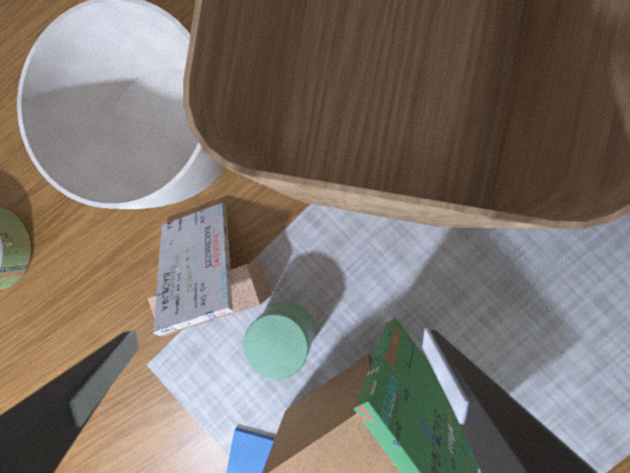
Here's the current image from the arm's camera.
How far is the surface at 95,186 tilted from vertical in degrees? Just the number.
7

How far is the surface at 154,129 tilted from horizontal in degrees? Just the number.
0

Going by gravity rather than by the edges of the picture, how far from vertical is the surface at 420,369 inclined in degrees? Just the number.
18

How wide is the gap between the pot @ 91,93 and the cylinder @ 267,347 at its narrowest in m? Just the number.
0.113

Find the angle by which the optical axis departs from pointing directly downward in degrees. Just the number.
7

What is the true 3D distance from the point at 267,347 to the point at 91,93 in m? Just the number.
0.267

